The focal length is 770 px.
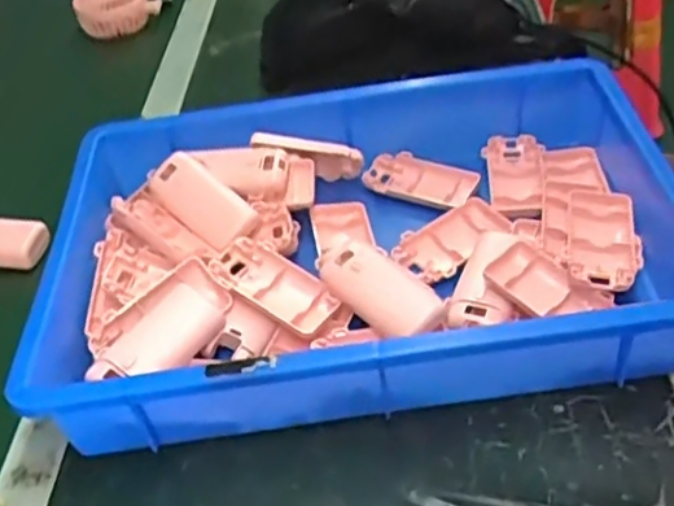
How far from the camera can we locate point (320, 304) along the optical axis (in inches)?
21.80

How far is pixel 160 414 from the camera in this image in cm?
47.6

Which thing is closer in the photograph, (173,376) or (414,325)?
(173,376)

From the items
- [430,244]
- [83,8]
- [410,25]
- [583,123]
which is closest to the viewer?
[430,244]

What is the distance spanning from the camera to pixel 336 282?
55.2 centimetres

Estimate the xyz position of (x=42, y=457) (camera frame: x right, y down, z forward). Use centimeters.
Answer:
(-19.1, 13.3, 51.1)

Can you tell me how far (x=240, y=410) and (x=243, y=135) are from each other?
0.833 ft

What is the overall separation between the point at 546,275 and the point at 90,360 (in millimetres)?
316

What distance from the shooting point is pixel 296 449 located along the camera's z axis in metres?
0.498

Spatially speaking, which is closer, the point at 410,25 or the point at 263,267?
the point at 263,267

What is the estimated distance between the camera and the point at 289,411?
0.487m

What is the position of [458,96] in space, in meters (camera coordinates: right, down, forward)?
(0.106, -0.136, 0.670)

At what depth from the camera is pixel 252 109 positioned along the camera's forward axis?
2.208 ft

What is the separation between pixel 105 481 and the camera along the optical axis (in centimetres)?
49.4

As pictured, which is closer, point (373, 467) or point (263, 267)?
point (373, 467)

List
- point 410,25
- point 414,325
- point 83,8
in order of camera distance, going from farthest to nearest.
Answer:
1. point 83,8
2. point 410,25
3. point 414,325

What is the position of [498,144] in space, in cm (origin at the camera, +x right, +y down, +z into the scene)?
(14.5, -9.7, 68.9)

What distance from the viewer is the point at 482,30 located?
2.774 ft

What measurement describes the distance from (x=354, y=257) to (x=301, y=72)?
626mm

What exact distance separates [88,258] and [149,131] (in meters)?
0.133

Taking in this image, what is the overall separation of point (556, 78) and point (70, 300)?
44.0 cm

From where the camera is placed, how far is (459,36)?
2.820ft

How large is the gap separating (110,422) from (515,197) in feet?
1.166
